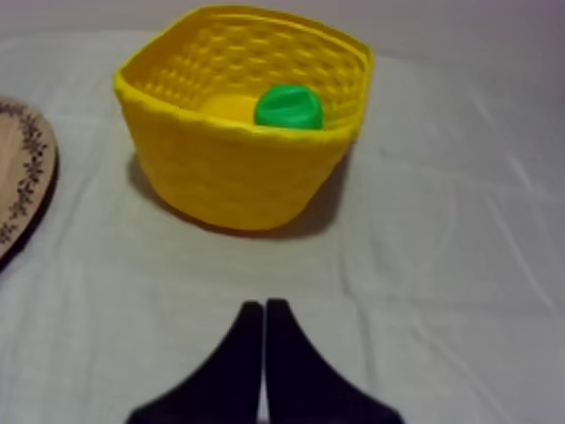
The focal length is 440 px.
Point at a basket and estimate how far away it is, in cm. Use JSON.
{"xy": [239, 173], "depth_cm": 28.5}
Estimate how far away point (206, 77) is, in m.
0.43
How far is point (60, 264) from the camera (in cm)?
29.0
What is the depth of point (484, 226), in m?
0.39
